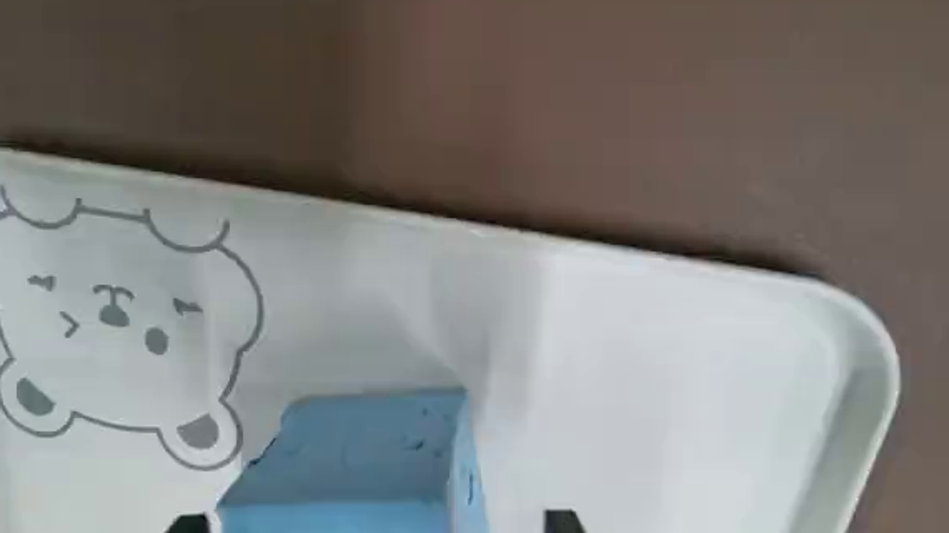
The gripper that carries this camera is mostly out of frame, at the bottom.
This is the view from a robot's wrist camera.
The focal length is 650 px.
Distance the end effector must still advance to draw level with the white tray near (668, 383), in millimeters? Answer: 39 millimeters
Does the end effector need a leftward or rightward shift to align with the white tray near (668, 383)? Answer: right
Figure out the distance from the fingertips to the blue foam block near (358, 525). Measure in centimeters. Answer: 1.3 centimeters
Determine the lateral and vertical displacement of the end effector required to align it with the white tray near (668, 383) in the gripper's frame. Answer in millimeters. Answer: right: 83 millimeters, up: 26 millimeters
